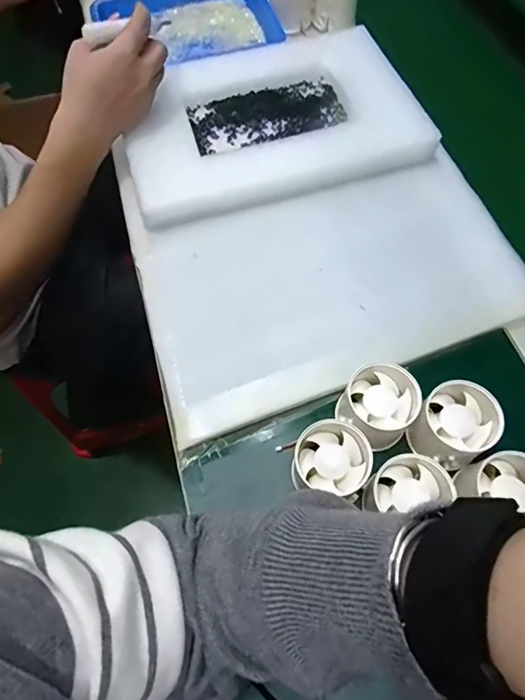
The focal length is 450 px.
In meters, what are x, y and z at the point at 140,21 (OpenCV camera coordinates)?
(-0.113, -0.303, 0.416)

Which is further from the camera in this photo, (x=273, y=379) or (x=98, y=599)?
(x=273, y=379)

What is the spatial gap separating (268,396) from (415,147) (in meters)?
0.299

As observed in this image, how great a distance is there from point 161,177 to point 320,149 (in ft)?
0.517

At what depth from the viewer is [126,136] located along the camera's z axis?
1.503 feet

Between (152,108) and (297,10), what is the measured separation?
25.3 cm

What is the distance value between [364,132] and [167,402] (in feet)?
1.079

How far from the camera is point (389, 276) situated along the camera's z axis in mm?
411

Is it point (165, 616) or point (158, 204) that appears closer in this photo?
point (165, 616)

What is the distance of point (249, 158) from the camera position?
0.440 m

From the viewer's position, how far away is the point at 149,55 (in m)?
0.426

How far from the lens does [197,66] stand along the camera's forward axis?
511 millimetres

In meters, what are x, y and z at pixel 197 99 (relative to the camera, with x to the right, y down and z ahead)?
(-0.072, -0.278, 0.498)

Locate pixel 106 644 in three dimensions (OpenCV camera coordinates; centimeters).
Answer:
(-6.6, 12.3, 18.8)

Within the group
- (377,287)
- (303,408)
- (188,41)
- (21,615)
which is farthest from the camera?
(188,41)

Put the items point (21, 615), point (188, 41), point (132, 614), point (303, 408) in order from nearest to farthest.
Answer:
point (21, 615), point (132, 614), point (303, 408), point (188, 41)

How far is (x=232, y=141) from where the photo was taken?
47.6 centimetres

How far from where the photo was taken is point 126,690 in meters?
0.195

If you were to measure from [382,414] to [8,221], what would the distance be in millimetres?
386

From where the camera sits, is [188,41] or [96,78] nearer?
[96,78]

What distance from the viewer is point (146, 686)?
203 mm

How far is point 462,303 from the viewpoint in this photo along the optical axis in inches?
15.76

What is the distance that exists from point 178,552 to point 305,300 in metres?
0.241
